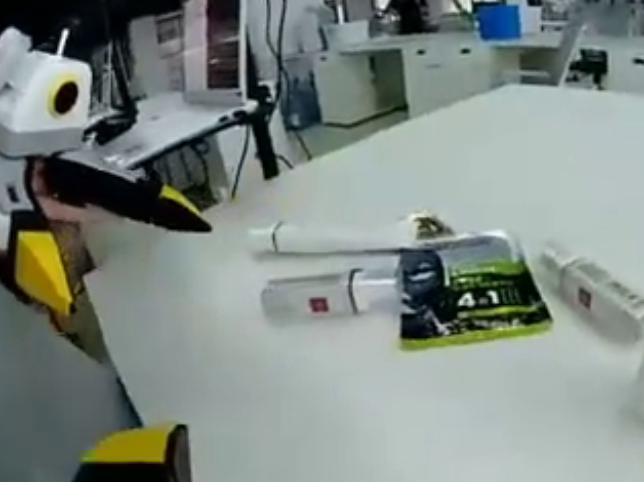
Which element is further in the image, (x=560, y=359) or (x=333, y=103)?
(x=333, y=103)

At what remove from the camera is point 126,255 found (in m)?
0.610

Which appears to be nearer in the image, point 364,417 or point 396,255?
point 364,417

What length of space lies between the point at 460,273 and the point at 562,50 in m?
2.100

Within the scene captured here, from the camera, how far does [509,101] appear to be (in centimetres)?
93.6

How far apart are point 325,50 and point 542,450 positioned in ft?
13.113

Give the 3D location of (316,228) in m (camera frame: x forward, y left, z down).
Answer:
(0.476, 0.006, -0.013)

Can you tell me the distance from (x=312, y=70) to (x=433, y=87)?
1496 mm

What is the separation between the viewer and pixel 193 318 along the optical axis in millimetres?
421

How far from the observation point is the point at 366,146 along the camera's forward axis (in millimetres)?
805

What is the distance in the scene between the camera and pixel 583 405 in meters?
0.220

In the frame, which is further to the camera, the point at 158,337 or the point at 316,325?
the point at 158,337

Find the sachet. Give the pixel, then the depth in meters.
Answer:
(472,292), 0.345 meters

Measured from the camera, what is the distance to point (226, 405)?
0.307m

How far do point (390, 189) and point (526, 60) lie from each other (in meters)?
2.587

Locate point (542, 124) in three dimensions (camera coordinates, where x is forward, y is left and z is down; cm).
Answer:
(72.9, -41.5, -23.0)

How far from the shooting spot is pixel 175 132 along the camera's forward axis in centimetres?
67.1

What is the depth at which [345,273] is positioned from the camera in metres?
0.374
